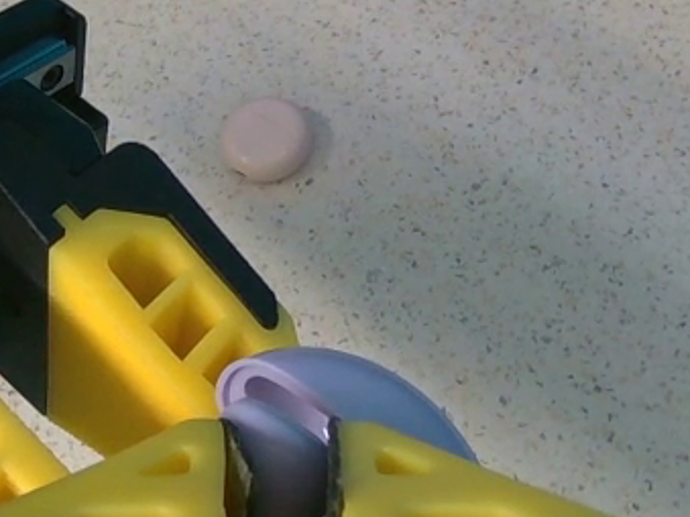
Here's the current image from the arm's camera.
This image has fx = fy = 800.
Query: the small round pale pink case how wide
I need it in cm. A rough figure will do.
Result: about 5 cm
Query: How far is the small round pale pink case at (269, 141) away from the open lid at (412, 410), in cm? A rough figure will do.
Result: about 31 cm
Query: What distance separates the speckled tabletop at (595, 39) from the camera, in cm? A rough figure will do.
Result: about 45 cm
